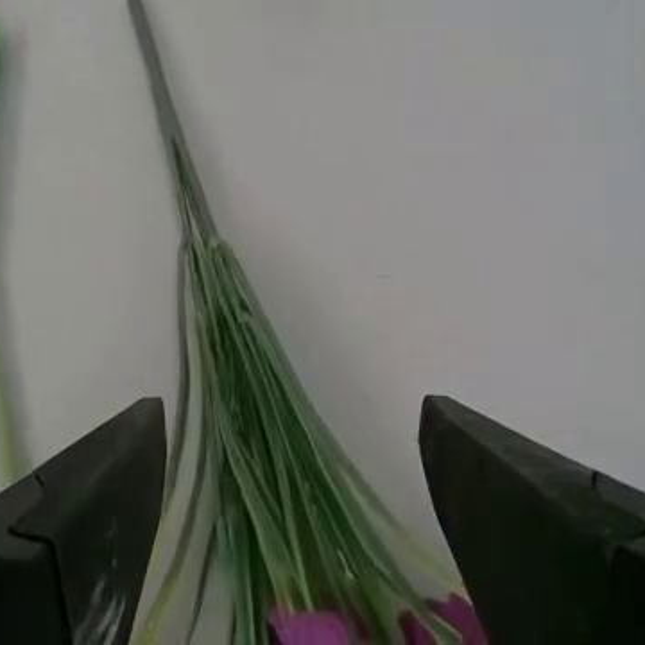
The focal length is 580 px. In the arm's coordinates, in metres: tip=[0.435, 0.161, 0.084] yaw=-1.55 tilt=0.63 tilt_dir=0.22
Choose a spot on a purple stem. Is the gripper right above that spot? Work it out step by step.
Purple stem: pixel (242, 447)
Going straight down, the gripper lands at: (307, 445)
Error right in the image ≈ -0.020 m
Error up in the image ≈ -0.001 m
Image right, in the arm's axes = (cos(yaw), sin(yaw)) = (cos(-1.55), sin(-1.55)) = (0.021, -1.000)
Image up, in the arm's axes = (-sin(yaw), cos(yaw)) = (1.000, 0.021)
Move = error right × image right + error up × image up = -0.020 × (0.021, -1.000) + (-0.001) × (1.000, 0.021) = (-0.001, 0.020) m
Target = tip + move = (0.435, 0.161) + (-0.001, 0.020) = (0.434, 0.181) m
Distance to move = √((-0.001)² + 0.020²) = 0.02002 m
Lined up (within 0.02 m)? 0.02002 ≥ 0.02, so no
